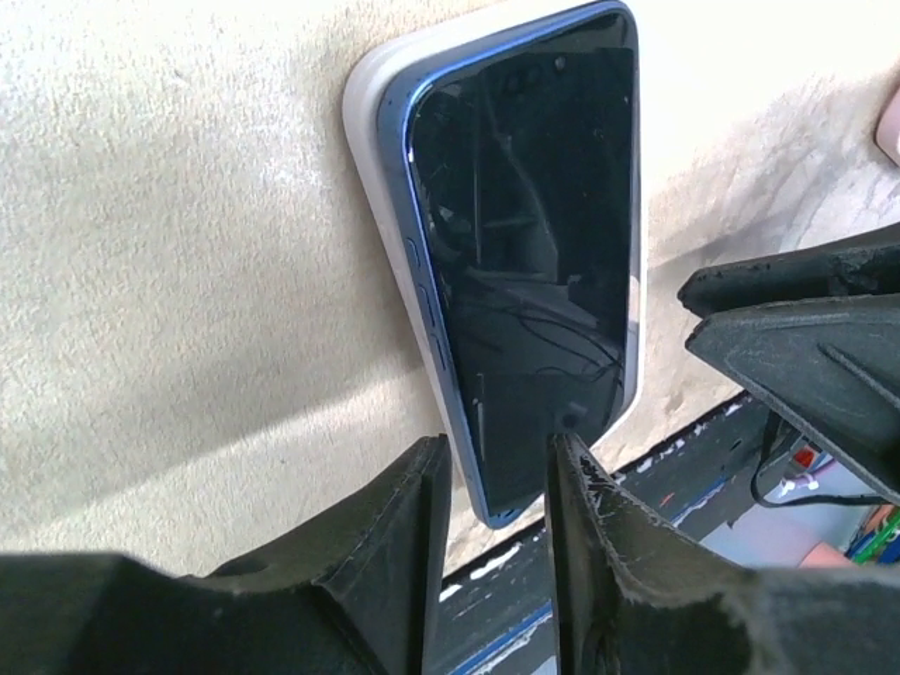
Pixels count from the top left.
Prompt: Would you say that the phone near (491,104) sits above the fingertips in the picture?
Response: Yes.

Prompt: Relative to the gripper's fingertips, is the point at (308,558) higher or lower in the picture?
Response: The point at (308,558) is lower in the picture.

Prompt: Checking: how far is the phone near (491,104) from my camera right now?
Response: That's 11.8 centimetres.

